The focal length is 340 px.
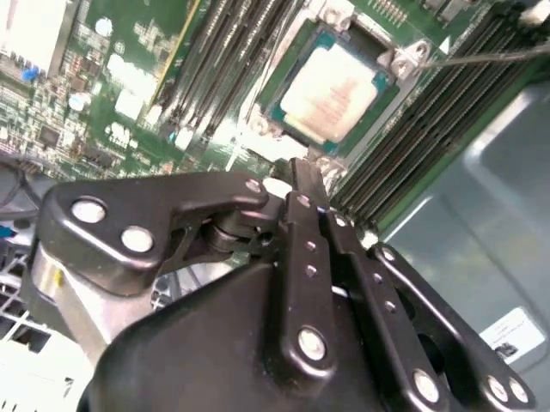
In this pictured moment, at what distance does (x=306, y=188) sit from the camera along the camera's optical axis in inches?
5.52

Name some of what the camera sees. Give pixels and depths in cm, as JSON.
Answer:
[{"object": "cpu", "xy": [335, 90], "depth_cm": 18.6}, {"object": "socket", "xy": [397, 64], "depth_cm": 18.2}]

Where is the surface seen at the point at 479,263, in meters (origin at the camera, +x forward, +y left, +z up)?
(0.165, -0.100, -0.029)

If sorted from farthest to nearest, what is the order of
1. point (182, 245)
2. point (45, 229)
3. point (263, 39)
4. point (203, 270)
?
point (203, 270), point (263, 39), point (182, 245), point (45, 229)

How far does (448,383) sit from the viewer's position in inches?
3.57

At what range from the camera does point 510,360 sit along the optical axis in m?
0.132

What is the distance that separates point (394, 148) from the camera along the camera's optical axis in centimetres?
21.0

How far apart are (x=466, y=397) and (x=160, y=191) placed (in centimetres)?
9.1

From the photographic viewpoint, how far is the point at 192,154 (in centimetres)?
21.6

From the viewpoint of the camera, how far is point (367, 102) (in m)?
0.189

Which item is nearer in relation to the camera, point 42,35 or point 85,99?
point 42,35

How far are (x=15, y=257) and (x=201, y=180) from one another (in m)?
0.215

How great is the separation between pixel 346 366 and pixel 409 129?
6.66 inches

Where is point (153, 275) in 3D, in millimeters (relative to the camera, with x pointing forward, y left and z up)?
(69, 24, -14)

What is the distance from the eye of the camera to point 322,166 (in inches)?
8.39

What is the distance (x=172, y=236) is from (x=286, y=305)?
0.143 ft

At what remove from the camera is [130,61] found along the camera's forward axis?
0.188 m

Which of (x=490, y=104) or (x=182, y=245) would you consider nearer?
(x=182, y=245)
